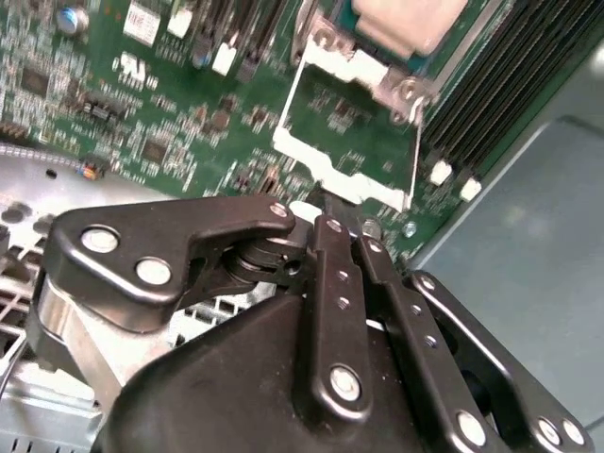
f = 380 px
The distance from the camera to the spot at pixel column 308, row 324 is 0.079 metres.
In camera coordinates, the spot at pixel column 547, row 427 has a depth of 0.083 metres.
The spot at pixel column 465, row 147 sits 0.193 metres from the camera.
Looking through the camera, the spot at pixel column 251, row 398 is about 0.061 metres away.
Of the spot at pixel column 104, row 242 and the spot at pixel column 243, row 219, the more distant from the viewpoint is the spot at pixel column 243, row 219.
